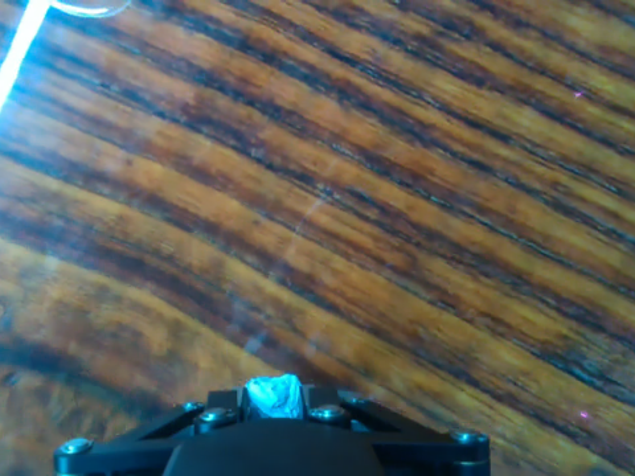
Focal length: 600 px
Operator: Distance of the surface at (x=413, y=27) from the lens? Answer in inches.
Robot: around 10.3 in
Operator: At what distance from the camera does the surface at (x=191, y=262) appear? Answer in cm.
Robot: around 27.6 cm
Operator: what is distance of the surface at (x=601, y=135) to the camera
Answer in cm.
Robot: around 26.5 cm
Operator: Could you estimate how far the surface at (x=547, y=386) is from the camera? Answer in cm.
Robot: around 27.9 cm
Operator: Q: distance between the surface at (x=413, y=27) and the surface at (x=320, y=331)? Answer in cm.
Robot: around 14.1 cm
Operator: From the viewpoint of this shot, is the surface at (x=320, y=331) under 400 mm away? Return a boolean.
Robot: true
